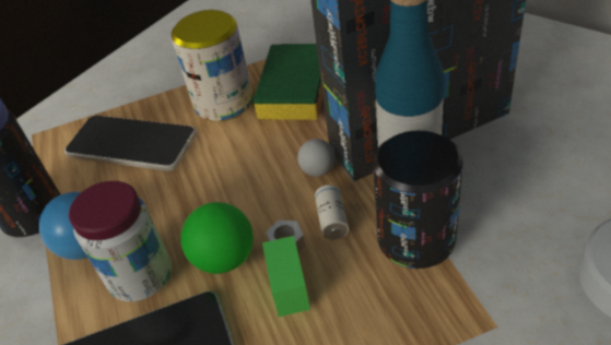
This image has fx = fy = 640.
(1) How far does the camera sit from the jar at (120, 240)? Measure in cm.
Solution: 53.0 centimeters
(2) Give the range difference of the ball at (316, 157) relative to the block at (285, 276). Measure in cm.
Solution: 10.6 centimeters
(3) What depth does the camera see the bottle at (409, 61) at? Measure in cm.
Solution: 52.5 centimeters
